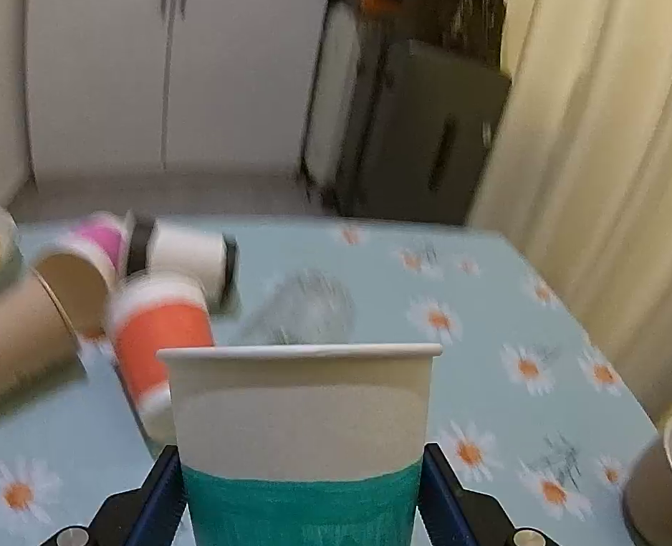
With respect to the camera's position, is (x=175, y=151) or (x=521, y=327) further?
(x=175, y=151)

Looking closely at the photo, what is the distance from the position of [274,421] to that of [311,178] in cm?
160.8

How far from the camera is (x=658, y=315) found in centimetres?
75.5

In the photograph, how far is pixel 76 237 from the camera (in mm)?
303

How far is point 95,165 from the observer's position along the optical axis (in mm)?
1410

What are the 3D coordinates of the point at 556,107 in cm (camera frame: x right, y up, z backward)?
(59.9, 47.1, -104.6)

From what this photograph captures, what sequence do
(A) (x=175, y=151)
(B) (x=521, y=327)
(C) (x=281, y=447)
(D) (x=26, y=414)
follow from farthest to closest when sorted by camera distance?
1. (A) (x=175, y=151)
2. (B) (x=521, y=327)
3. (D) (x=26, y=414)
4. (C) (x=281, y=447)

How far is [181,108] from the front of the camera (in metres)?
1.406

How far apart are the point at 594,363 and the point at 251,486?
1.493ft

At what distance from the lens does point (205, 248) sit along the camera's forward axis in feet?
1.118

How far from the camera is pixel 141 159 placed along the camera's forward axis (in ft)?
4.800

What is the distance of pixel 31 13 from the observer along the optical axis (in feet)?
3.311

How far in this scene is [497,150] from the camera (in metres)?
1.229

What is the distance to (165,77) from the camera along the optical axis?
1.322m

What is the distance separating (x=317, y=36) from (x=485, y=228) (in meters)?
0.863

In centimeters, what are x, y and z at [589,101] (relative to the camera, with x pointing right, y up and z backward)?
(63.9, 45.7, -93.3)

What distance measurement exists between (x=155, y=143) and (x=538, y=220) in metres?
1.271

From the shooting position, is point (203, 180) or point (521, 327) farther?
point (203, 180)

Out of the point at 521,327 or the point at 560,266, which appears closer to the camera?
the point at 521,327

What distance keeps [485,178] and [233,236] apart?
3.357 ft

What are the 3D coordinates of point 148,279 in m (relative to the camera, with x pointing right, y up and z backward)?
(-0.123, -0.001, -0.275)

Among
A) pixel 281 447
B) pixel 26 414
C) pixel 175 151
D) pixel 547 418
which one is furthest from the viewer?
pixel 175 151

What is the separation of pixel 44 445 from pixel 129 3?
1.428 m
